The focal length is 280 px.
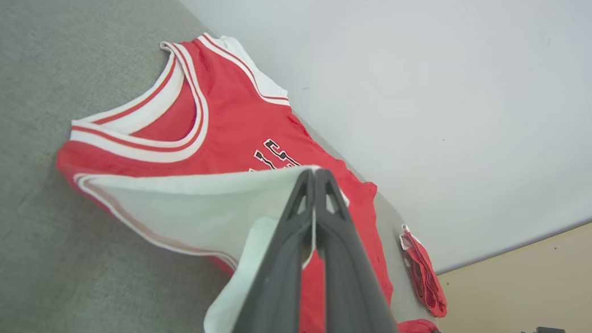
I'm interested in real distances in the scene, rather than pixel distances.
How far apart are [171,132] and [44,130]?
0.290ft

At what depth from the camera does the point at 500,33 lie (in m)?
0.574

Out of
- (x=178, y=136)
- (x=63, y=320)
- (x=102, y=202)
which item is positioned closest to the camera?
(x=63, y=320)

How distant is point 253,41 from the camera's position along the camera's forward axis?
56.5 centimetres

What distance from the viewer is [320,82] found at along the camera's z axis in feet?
2.084

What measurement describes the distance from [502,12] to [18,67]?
2.505 feet

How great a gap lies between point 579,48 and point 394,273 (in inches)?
25.98

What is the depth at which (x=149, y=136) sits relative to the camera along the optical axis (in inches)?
9.16

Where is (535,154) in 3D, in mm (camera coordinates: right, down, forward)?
(712, -37, 764)

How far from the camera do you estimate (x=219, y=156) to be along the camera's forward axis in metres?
0.282

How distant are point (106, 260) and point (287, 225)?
159 mm

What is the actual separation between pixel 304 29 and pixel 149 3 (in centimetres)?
29.7

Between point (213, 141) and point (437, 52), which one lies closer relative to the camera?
point (213, 141)

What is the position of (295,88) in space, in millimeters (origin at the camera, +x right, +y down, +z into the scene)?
(0, -182, 640)

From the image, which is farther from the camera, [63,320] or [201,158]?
[201,158]

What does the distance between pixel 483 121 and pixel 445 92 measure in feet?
0.585

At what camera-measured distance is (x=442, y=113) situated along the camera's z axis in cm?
71.5

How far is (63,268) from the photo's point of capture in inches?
6.23

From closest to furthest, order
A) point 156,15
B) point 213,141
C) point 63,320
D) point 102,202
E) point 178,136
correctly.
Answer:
1. point 63,320
2. point 102,202
3. point 178,136
4. point 213,141
5. point 156,15

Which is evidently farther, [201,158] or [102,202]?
[201,158]

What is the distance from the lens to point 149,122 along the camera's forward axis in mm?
240

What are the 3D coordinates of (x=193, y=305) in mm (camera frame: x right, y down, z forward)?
(-76, 103, 204)

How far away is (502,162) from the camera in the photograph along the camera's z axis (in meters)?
0.793
